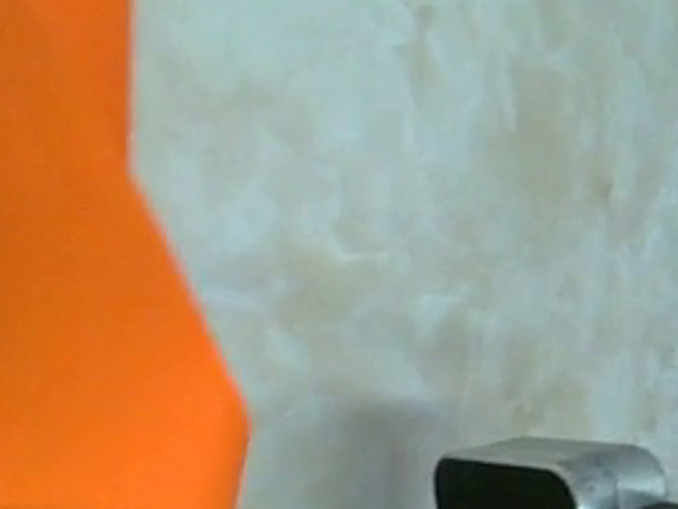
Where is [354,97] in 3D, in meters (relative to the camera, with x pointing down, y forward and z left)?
(-0.031, 0.197, -0.003)

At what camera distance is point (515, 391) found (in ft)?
0.910

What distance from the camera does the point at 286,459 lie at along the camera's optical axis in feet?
0.605

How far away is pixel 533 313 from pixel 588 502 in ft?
0.395

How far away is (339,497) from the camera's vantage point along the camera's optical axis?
7.90 inches

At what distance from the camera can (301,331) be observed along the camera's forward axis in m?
0.186

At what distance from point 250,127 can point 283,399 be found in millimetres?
50

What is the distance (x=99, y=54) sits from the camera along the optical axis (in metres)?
0.138

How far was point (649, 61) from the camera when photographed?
0.360 m

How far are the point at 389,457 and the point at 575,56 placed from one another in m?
0.144

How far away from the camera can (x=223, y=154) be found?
16.4cm

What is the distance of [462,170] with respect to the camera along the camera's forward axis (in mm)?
240

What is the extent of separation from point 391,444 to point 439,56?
0.087 m

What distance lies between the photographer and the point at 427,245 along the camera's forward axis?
0.744ft

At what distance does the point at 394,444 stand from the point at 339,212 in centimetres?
5.8

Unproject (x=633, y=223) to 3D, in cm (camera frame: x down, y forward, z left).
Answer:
(-1.1, 36.0, -10.4)

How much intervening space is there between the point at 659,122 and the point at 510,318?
0.478 feet

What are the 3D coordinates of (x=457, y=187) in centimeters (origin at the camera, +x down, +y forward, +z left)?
(-1.6, 23.8, -2.8)
